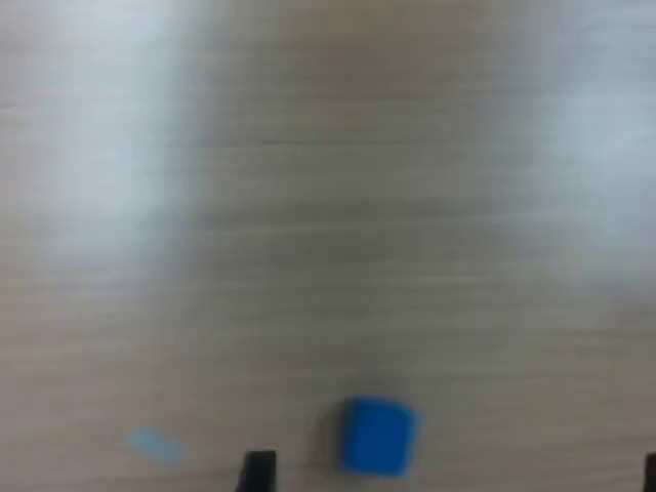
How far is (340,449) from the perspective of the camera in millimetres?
284

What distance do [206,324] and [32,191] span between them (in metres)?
0.10

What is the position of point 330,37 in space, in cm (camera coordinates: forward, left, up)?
(29.6, -0.2, 9.9)

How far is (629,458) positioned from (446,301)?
0.11 meters

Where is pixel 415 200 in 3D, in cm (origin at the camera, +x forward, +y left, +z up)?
(29.4, -4.2, 2.2)

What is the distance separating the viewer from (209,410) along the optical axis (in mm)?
280

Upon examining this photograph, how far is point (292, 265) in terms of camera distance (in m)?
0.29

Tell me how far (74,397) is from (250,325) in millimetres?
82

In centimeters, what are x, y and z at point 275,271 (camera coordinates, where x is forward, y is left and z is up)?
(28.7, 2.4, -1.1)

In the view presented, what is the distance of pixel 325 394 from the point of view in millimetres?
285

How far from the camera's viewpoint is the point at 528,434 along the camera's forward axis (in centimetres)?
29.2

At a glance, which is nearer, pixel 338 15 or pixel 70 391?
pixel 70 391

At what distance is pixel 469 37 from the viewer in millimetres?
300

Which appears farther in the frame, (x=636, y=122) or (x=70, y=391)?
(x=636, y=122)

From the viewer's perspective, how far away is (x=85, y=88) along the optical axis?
286 millimetres

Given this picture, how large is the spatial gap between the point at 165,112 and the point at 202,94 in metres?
0.02

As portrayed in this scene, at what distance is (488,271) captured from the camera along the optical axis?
295 mm

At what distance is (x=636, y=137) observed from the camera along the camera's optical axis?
0.30 metres

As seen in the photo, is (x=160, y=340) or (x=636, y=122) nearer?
(x=160, y=340)

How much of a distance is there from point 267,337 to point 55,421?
9.7 cm
